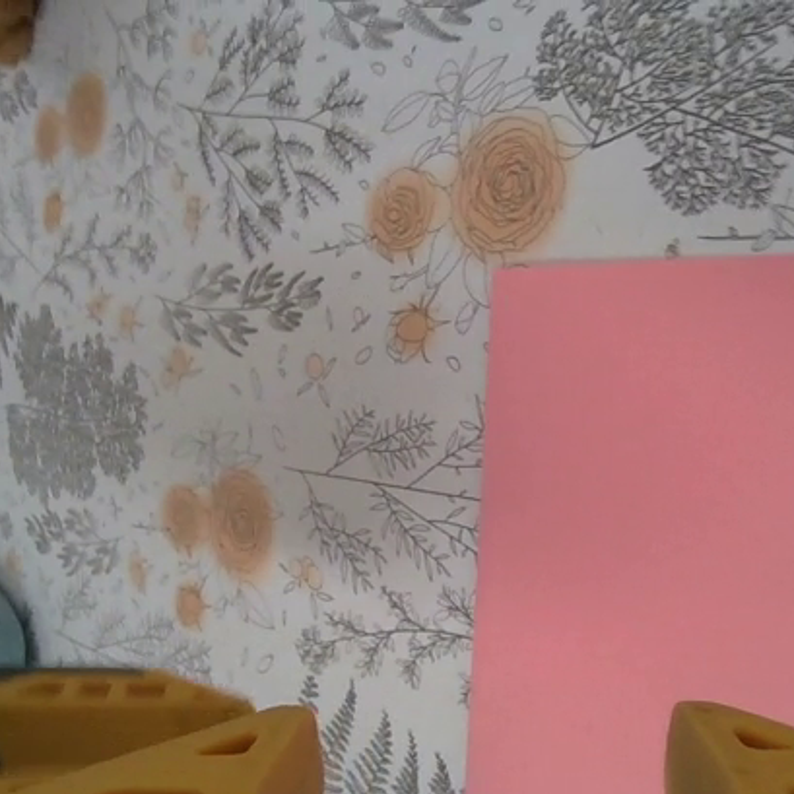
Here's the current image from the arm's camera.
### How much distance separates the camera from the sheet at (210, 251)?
Roughly 31cm.

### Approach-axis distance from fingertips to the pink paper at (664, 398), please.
Roughly 11cm.

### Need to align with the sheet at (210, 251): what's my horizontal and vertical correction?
Left: 12cm, up: 1cm.

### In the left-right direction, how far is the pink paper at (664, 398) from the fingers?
Right: 4cm.

